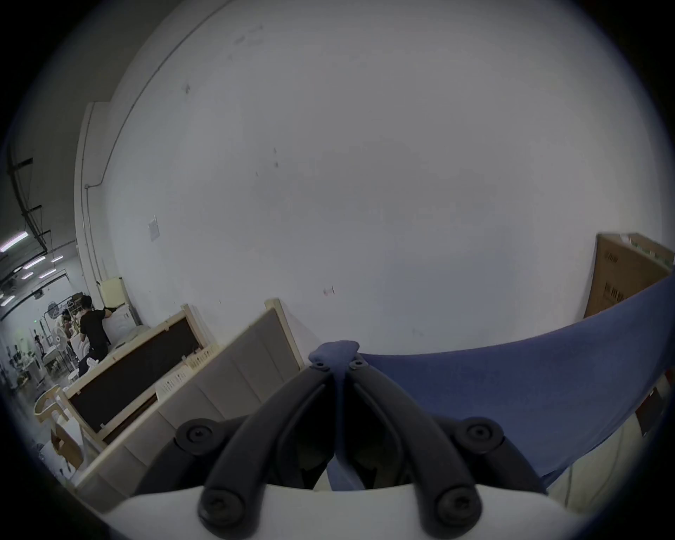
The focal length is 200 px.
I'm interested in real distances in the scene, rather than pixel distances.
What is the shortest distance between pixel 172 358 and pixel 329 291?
1.216 metres

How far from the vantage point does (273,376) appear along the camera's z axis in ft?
2.422

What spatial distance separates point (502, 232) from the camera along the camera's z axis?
52.1 centimetres

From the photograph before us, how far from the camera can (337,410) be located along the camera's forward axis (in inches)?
3.46

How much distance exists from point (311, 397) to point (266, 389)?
793 millimetres

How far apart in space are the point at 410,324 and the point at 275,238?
64.8 cm

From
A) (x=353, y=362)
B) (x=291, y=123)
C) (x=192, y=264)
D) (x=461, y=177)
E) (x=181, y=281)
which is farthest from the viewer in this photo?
(x=181, y=281)

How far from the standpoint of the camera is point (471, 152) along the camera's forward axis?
473mm

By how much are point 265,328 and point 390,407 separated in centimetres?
79.0

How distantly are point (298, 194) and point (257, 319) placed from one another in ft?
1.690

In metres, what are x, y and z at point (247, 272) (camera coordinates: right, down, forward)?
(-0.435, 0.010, 0.904)

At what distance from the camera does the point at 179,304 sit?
129.3 centimetres

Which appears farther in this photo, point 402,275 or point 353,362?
point 402,275

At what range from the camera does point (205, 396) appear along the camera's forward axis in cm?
44.0

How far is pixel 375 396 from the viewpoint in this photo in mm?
67

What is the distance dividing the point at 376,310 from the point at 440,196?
47.7cm

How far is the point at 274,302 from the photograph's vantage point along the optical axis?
86.5 cm

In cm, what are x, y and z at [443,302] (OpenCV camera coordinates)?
(38.8, 11.5, 66.8)

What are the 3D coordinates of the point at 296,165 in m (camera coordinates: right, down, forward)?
(-0.152, -0.390, 0.664)

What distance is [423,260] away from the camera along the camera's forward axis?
64.4 cm

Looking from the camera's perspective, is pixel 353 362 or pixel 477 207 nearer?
pixel 353 362

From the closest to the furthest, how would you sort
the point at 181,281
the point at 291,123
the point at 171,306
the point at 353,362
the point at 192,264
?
the point at 353,362, the point at 291,123, the point at 192,264, the point at 181,281, the point at 171,306

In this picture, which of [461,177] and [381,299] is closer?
[461,177]
